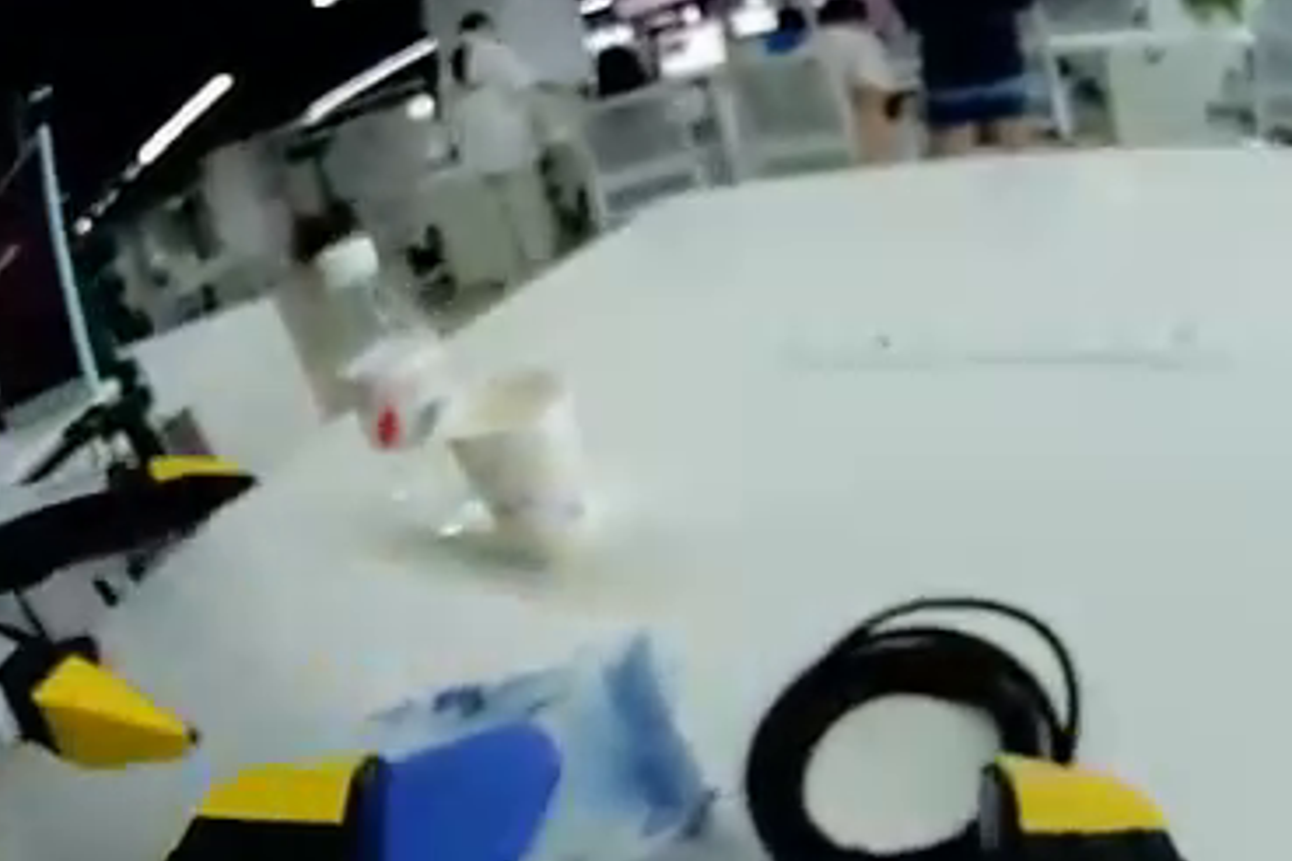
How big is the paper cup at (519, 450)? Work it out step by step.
Real size ≈ 9.6 cm
Edge pixels: (495, 379), (552, 548)
Size in the image = √((552 − 495)² + (548 − 379)²) = 178 px
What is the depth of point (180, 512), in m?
0.260
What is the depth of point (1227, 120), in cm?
206.5
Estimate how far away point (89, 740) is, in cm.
14.3
